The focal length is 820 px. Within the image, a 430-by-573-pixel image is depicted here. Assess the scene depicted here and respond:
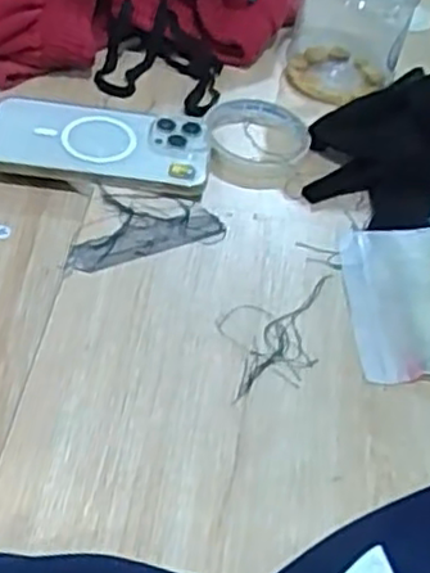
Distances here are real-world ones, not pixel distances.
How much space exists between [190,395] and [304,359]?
68 millimetres

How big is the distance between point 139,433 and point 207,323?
0.258 feet

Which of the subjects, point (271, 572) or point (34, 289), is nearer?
point (271, 572)

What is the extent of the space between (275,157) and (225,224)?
0.429 feet

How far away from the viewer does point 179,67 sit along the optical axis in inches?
27.89

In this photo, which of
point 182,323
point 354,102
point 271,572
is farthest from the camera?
point 354,102

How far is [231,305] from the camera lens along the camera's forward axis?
1.554 feet

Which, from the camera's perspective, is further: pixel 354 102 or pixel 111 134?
pixel 354 102

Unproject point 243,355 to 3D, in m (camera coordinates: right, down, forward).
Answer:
(0.015, 0.037, 0.450)

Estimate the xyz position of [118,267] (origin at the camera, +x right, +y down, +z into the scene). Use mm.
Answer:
(-57, -11, 483)

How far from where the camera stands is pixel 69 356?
1.431 feet

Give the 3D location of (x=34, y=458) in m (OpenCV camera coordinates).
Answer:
(-0.086, 0.081, 0.394)

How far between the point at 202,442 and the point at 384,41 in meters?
0.475

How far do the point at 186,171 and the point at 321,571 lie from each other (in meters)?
0.305

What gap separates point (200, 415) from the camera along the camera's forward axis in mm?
424

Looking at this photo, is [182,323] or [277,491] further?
[182,323]

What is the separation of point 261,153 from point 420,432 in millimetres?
286

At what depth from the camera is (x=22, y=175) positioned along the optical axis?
0.575m

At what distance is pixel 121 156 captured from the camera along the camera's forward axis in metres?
0.588

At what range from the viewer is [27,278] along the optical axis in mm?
520

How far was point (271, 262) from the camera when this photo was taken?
0.504 m

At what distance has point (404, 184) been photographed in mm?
618

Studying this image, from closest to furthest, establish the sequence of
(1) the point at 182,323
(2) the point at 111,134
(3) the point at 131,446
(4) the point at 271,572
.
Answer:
(4) the point at 271,572 → (3) the point at 131,446 → (1) the point at 182,323 → (2) the point at 111,134
